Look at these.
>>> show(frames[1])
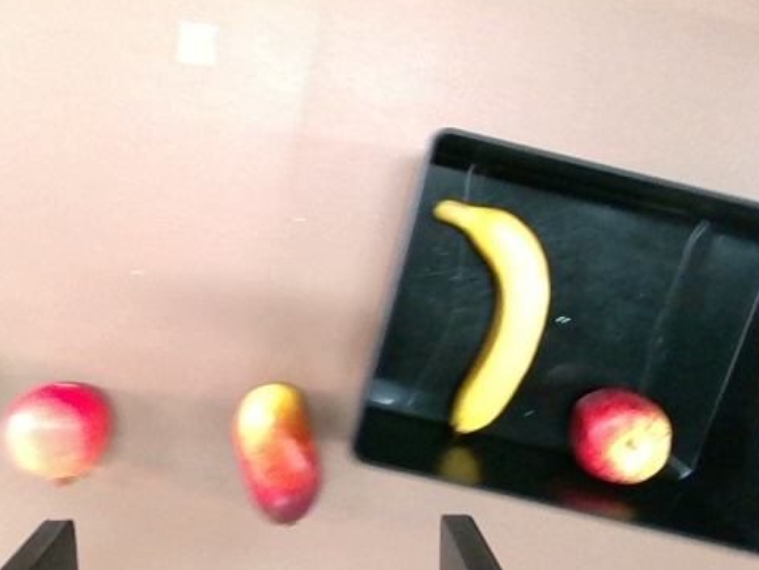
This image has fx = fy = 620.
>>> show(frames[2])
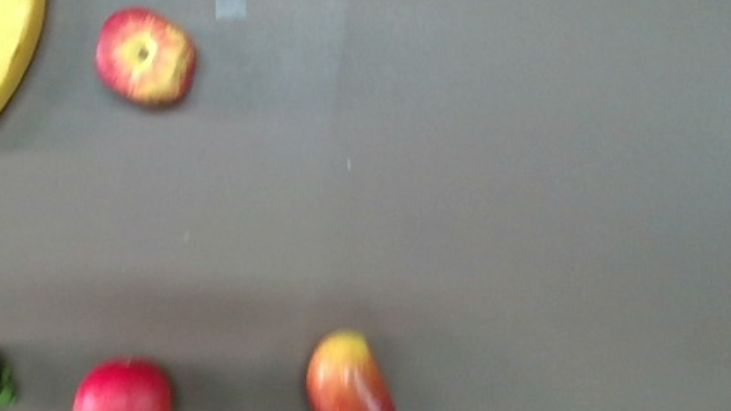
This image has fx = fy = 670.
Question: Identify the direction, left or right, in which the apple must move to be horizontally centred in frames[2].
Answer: Right.

